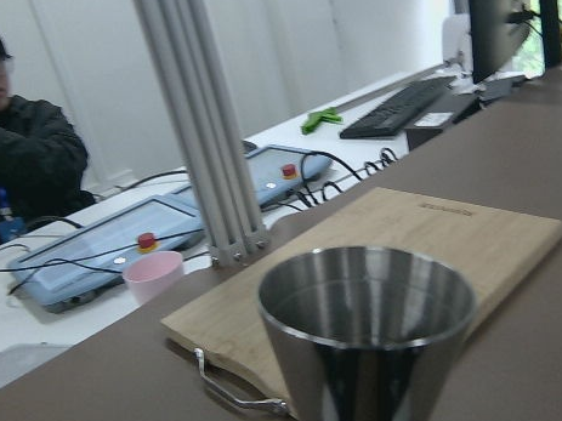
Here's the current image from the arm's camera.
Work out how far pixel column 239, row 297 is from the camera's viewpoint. 54.1 cm.
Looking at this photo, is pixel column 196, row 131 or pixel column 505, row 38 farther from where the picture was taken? Pixel column 505, row 38.
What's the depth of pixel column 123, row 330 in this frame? 56.7 cm.
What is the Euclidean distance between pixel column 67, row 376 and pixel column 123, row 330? 6.8 cm.
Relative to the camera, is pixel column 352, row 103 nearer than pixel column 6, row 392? No.
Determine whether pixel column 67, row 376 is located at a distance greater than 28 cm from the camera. Yes.
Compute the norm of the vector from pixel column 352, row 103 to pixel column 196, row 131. 108.3 cm.
